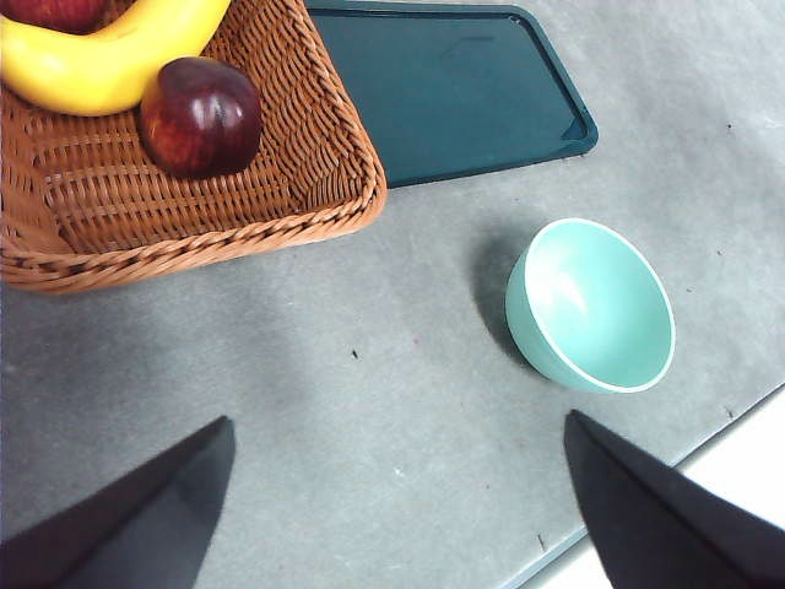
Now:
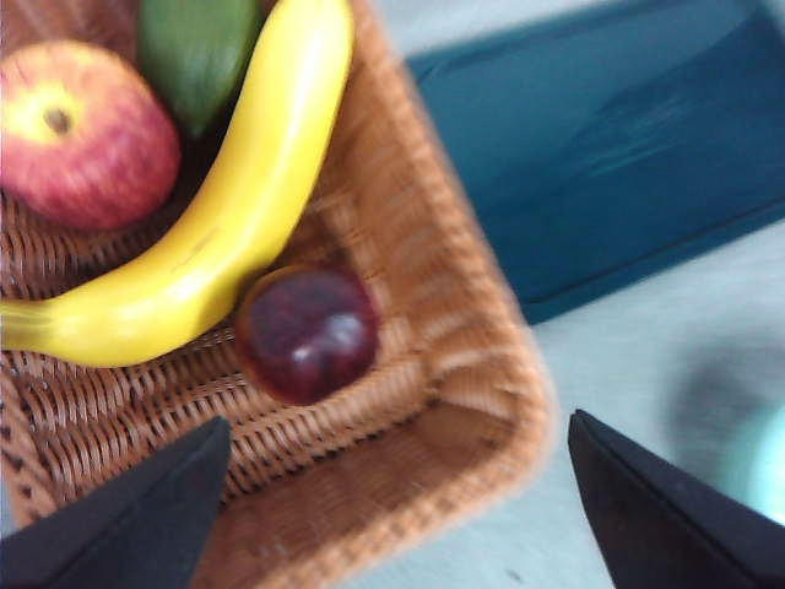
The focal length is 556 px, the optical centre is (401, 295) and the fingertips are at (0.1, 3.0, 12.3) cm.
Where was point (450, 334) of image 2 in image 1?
[314, 151]
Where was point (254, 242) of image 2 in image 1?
[165, 51]
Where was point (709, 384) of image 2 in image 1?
[495, 248]
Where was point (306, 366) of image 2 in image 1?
[204, 116]
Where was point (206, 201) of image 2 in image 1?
[133, 14]
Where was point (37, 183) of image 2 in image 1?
out of view
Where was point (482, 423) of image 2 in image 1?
[335, 200]
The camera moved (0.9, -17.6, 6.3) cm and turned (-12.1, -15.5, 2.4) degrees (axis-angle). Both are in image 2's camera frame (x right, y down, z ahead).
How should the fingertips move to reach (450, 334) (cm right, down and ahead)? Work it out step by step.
Match in image 1: (314, 151)
Lens distortion: small
Corrected for the turn = (314, 151) rotated by (12.1, 15.5, -2.4) degrees = (456, 18)
Shift in y = 18 - 334 = -316 px
Pixels from centre = 18 - 295 = -277 px
Depth = (focal length · move down - pixels from centre · move ahead) / shift = (556 · (-17.6) - (-277) · 6.3) / (-316) = (-9785.6 - (-1745.1)) / (-316) = -8040.5 / (-316) = 25.4 cm
Right of the camera = (x - centre x) · depth / focal length = (450 - 401) · 25.4 / 556 = 2.2 cm
Down from the camera = (y - centre y) · depth / focal length = (334 - 295) · 25.4 / 556 = 1.8 cm
Offset = (right, down, depth) - fingertips = (2.2, 1.8, 25.4) - (0.1, 3.0, 12.3) = (2.1, -1.2, 13.1) cm
Between the fingers? no
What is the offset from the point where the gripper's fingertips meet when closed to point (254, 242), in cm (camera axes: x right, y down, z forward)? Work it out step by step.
Match in image 1: (165, 51)
Lens distortion: small
Corrected for the turn = (165, 51) rotated by (12.1, 15.5, -2.4) degrees = (299, -70)
Shift in y = -70 - 242 = -312 px
Pixels from centre = -70 - 295 = -365 px
Depth = (focal length · move down - pixels from centre · move ahead) / shift = (556 · (-17.6) - (-365) · 6.3) / (-312) = (-9785.6 - (-2299.5)) / (-312) = -7486.1 / (-312) = 24.0 cm
Right of the camera = (x - centre x) · depth / focal length = (254 - 401) · 24.0 / 556 = -6.3 cm
Down from the camera = (y - centre y) · depth / focal length = (242 - 295) · 24.0 / 556 = -2.3 cm
Offset = (right, down, depth) - fingertips = (-6.3, -2.3, 24.0) - (0.1, 3.0, 12.3) = (-6.4, -5.3, 11.7) cm
Between the fingers? no
